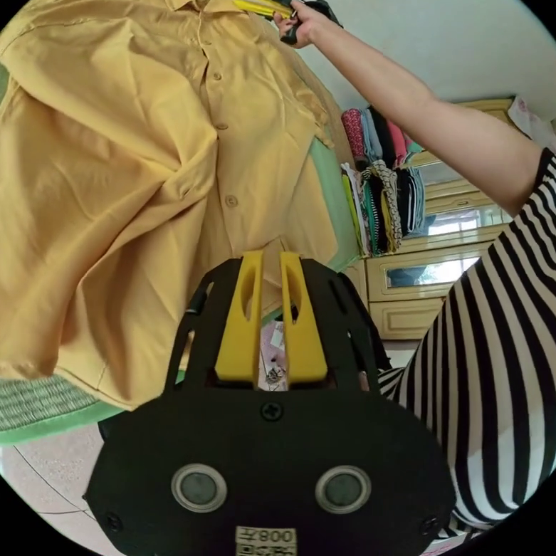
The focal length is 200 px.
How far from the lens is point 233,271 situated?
10.4 cm

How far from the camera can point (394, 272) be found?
50.51 inches

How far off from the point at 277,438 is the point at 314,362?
0.100 ft

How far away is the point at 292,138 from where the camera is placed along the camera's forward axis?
0.316 metres

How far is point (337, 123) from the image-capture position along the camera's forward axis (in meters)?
0.735

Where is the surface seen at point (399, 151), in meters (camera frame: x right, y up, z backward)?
(0.646, 0.643, -0.796)

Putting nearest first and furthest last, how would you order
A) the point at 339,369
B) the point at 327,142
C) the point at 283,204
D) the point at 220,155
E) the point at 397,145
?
1. the point at 339,369
2. the point at 220,155
3. the point at 283,204
4. the point at 327,142
5. the point at 397,145

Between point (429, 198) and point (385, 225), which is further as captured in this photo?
point (429, 198)

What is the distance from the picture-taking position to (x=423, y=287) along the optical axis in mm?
1177

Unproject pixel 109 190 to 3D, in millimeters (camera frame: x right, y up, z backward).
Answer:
(-113, 56, -95)

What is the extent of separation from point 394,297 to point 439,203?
72.5 cm

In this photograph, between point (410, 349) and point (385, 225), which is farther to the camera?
point (410, 349)

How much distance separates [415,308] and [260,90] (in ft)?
4.958

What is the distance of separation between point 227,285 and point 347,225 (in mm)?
551

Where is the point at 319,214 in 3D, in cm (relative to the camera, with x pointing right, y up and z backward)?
(8.1, 12.2, -37.2)

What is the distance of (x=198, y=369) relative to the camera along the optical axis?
0.063 meters

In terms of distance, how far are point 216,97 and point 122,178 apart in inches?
6.70

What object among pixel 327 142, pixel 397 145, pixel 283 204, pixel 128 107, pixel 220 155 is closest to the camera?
pixel 128 107

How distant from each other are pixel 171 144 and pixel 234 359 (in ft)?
0.547

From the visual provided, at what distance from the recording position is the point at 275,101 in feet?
0.899

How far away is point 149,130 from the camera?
115mm

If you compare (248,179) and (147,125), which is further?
(248,179)

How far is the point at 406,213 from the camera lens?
0.836 meters
